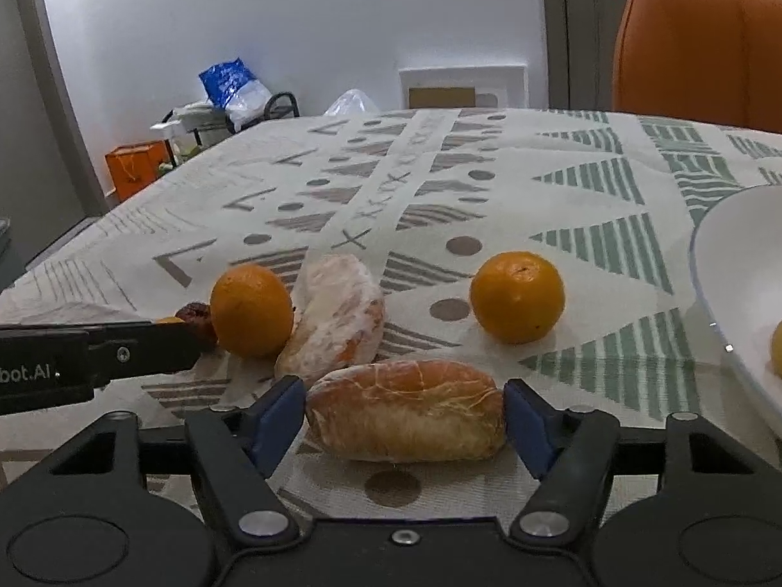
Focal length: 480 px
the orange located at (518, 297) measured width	3.9cm.
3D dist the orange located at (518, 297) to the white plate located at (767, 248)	13.9cm.
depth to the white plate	19.1cm.
